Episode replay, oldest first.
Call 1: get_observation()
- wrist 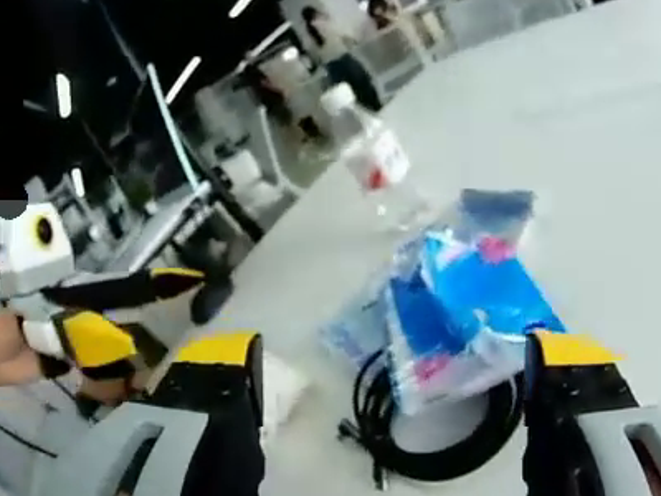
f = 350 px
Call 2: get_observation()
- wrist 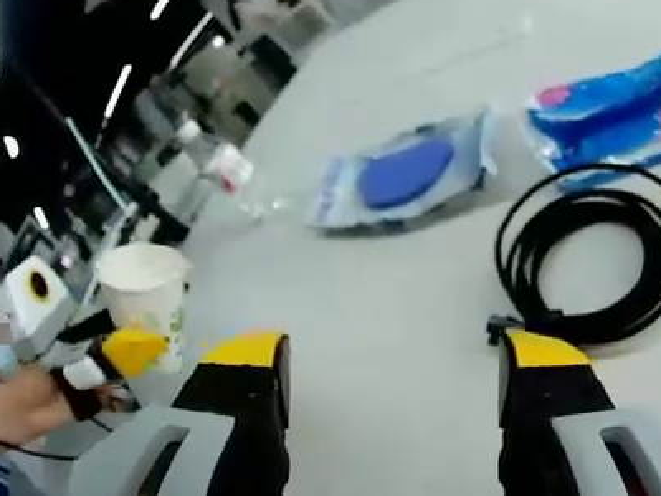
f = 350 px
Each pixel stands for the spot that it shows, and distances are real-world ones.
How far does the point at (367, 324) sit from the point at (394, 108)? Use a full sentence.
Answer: The real-world distance between the point at (394, 108) and the point at (367, 324) is approximately 30.3 centimeters.
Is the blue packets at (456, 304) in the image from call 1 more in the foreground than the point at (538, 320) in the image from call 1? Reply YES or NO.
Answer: NO
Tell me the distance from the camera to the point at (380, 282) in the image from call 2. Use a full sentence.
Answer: The z-distance from the camera to the point at (380, 282) in the image from call 2 is 28.4 centimeters.
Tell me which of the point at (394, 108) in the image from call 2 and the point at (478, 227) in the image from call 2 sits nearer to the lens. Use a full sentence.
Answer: Between the point at (394, 108) in the image from call 2 and the point at (478, 227) in the image from call 2, the one more in the foreground is the point at (478, 227) in the image from call 2.
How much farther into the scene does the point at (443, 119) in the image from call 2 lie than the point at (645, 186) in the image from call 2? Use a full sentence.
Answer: From the camera, the point at (443, 119) in the image from call 2 is more distant than the point at (645, 186) in the image from call 2 by 19.3 centimeters.
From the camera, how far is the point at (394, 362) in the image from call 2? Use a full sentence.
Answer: In camera coordinates, the point at (394, 362) in the image from call 2 has a depth of 23.3 centimeters.
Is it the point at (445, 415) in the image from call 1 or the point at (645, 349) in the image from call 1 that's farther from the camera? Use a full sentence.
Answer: Of the point at (445, 415) in the image from call 1 and the point at (645, 349) in the image from call 1, the more remote from the camera is the point at (445, 415) in the image from call 1.
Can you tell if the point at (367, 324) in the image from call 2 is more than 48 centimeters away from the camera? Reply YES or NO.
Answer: NO
